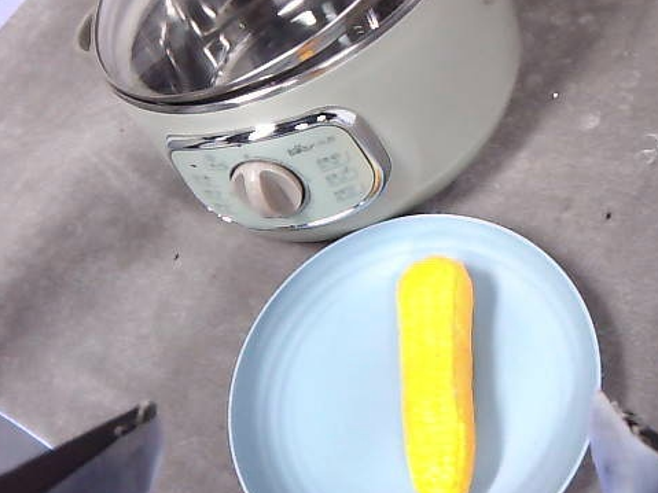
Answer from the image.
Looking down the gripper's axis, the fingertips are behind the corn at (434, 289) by 18.8 cm.
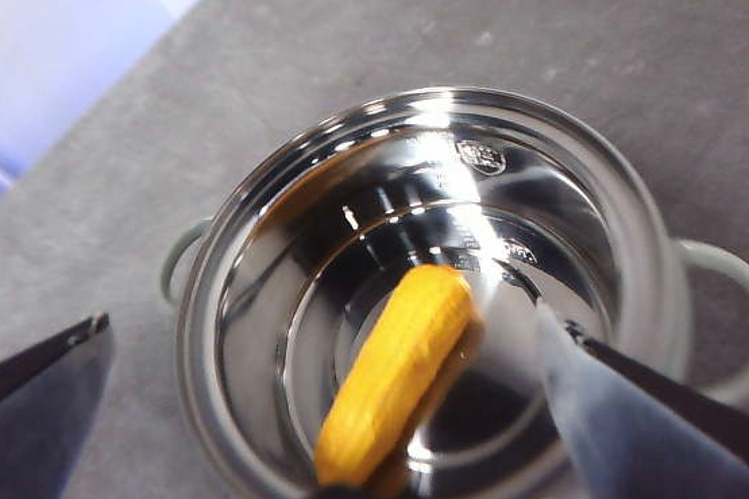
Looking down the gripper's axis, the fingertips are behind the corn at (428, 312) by 16.8 cm.
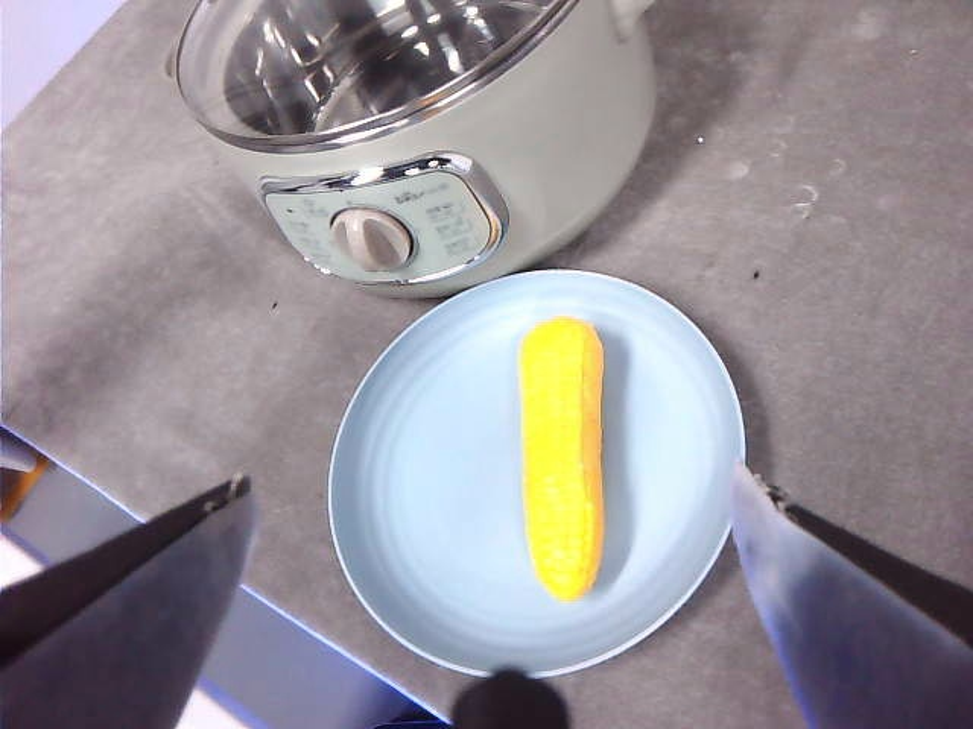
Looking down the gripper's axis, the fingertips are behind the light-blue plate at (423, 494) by 18.7 cm.
